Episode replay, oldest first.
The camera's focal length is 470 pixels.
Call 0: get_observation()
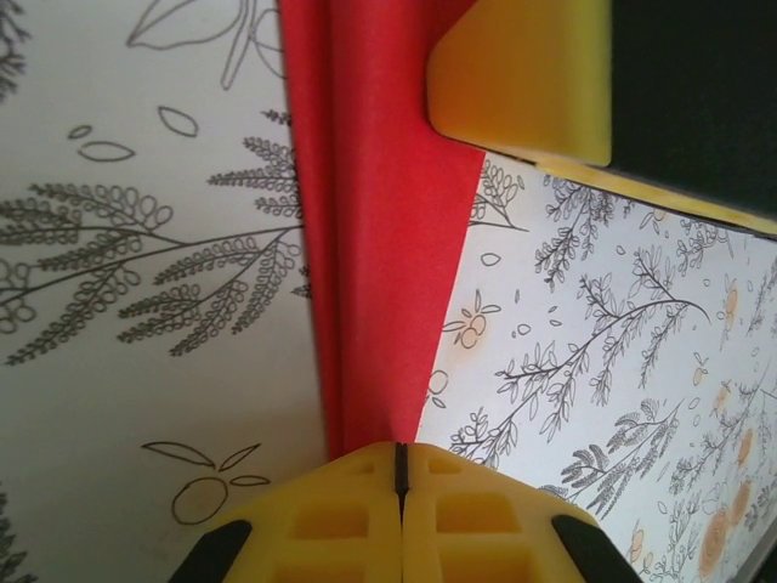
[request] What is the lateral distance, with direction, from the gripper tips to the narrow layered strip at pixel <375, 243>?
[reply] Probably 0.5 cm left.
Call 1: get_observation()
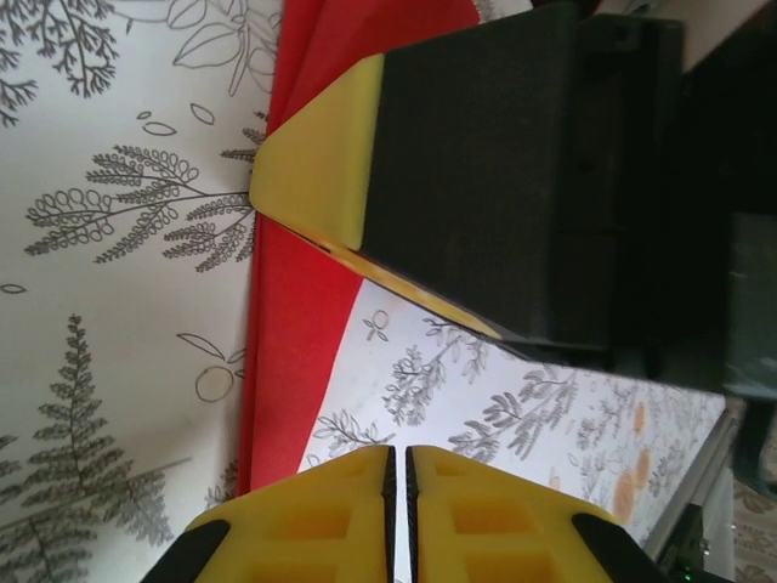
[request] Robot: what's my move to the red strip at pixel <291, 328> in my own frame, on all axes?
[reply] 2.7 cm left, 1.2 cm up and 3.2 cm forward, relative to the hand.
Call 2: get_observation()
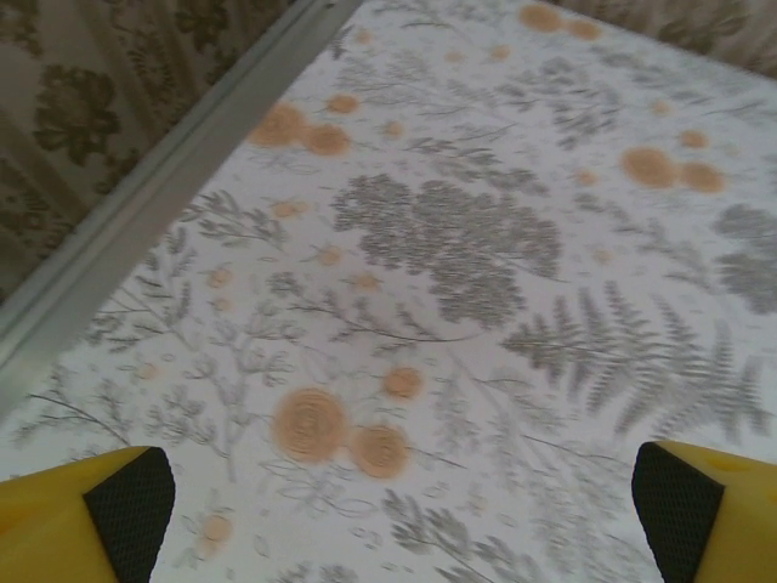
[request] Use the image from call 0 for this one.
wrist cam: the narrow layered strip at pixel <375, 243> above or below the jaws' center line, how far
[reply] 4.2 cm up.
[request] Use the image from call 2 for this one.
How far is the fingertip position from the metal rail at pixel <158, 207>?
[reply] 28.8 cm away.
